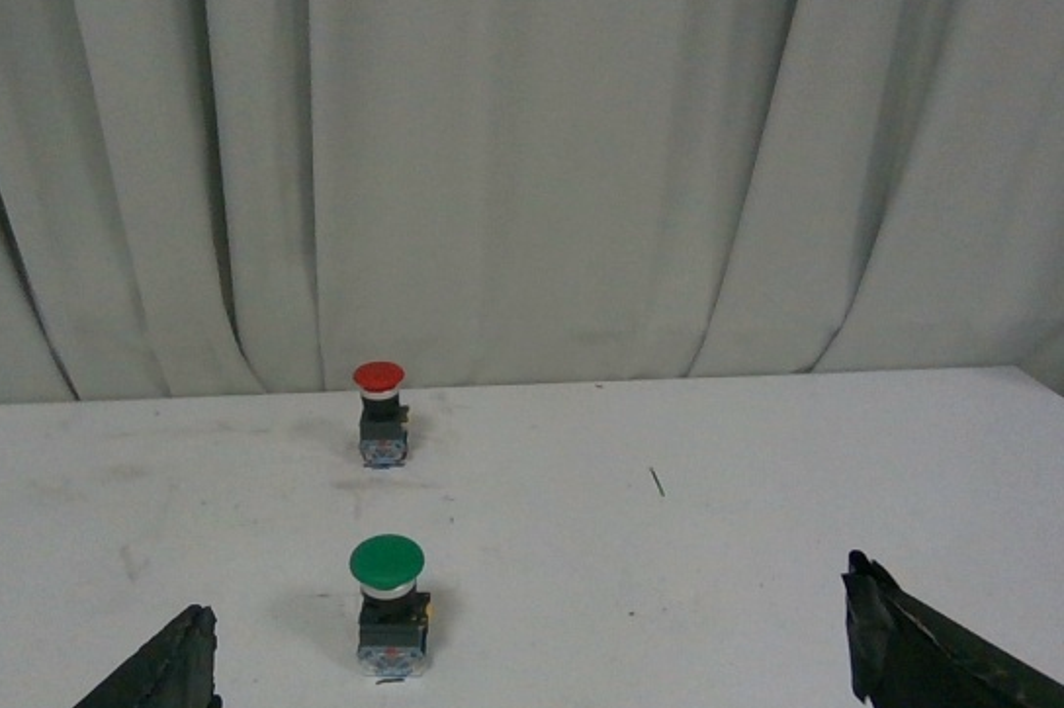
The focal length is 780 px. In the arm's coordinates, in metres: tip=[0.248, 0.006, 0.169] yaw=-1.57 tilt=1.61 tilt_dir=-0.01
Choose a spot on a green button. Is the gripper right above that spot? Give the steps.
Green button: at (392, 603)
Spot straight below the gripper: below the image
Gap right in the image ~ -0.037 m
Gap up in the image ~ 0.232 m
Image right, in the arm's axes = (cos(yaw), sin(yaw)) = (cos(-1.57), sin(-1.57)) = (0.001, -1.000)
Image up, in the arm's axes = (-sin(yaw), cos(yaw)) = (1.000, 0.001)
Move = gap right * image right + gap up * image up = -0.037 * (0.001, -1.000) + 0.232 * (1.000, 0.001) = (0.232, 0.037) m
Goal = tip + move = (0.248, 0.006) + (0.232, 0.037) = (0.480, 0.043) m
Length of the move = sqrt(0.232**2 + 0.037**2) = 0.235 m
Lined up (within 0.02 m)? 0.235 >= 0.02, so no
